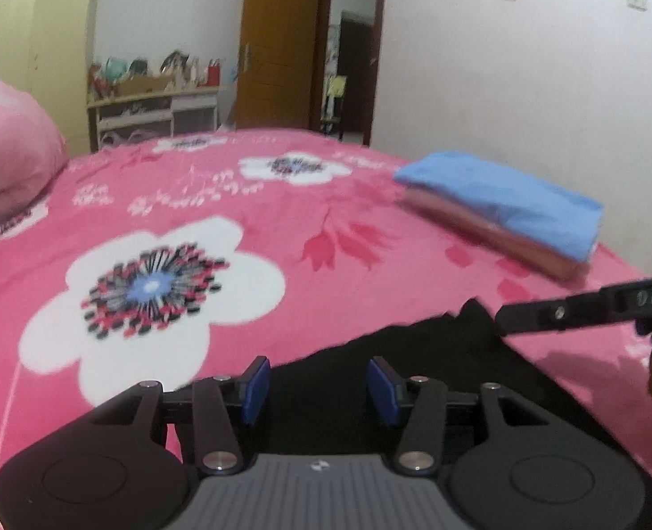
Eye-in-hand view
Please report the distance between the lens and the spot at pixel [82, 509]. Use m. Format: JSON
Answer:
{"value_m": 0.034}
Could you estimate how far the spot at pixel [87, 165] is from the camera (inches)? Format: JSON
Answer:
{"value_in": 25.9}
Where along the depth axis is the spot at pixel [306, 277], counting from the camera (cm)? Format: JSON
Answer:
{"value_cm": 29.9}
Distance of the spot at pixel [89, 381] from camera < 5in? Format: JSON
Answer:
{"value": false}
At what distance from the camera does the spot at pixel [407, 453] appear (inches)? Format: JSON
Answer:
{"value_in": 2.4}
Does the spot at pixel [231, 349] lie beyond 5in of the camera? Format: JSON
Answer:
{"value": true}
